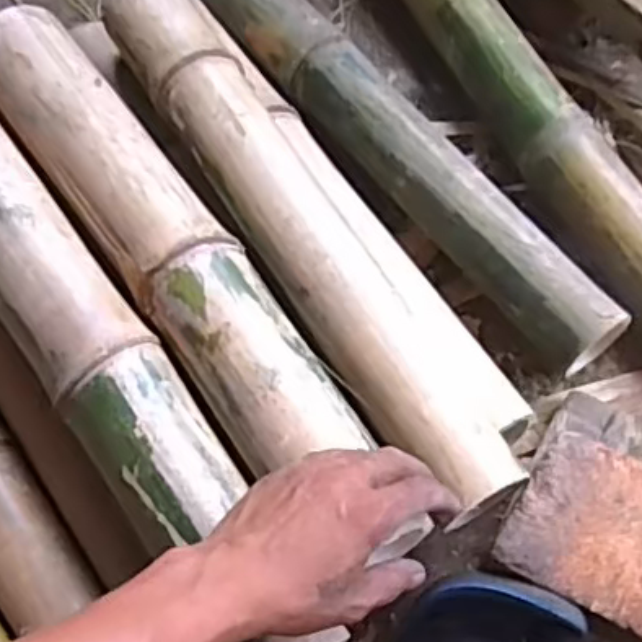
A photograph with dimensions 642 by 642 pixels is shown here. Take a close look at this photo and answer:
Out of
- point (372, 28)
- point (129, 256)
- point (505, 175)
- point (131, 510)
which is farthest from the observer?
point (372, 28)

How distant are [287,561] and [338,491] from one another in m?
0.05

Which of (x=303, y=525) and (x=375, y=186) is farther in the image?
(x=375, y=186)

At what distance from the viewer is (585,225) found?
0.73 meters

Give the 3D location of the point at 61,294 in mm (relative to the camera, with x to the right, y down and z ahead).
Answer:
(-166, -16, 595)

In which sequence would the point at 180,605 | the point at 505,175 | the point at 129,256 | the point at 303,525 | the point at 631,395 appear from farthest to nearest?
the point at 505,175 → the point at 631,395 → the point at 129,256 → the point at 303,525 → the point at 180,605

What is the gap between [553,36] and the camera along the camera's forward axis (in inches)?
34.39

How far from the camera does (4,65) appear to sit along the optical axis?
0.69m

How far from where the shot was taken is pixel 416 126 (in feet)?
2.44

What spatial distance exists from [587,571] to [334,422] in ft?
0.59

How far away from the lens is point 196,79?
2.236ft

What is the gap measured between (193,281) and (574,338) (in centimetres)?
28.3

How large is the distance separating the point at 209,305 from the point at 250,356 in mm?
44

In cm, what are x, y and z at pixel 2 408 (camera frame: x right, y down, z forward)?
(-22.7, 6.3, 65.5)

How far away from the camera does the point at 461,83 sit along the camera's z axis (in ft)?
2.68

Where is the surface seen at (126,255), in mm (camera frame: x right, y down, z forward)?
(-131, -43, 625)

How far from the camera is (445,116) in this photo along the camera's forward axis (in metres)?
0.84

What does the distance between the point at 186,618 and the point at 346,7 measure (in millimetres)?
666

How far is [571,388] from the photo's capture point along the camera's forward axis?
71.5cm

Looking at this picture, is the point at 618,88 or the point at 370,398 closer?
the point at 370,398

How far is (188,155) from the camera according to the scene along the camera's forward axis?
68.8cm

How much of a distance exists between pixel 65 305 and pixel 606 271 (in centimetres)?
41.0

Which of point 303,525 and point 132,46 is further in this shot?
point 132,46
